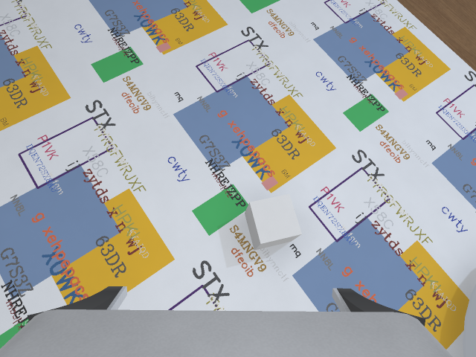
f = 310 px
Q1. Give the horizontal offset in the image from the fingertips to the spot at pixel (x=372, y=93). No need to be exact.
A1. Maybe 17cm right.

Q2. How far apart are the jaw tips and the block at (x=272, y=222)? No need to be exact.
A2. Something like 12cm.

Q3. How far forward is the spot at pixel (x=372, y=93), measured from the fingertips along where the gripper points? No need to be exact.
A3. Approx. 25cm.

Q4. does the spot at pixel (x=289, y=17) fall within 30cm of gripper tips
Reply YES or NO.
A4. NO

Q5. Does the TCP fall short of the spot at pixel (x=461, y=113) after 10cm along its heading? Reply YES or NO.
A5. YES

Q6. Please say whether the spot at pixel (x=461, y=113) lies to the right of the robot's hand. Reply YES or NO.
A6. YES

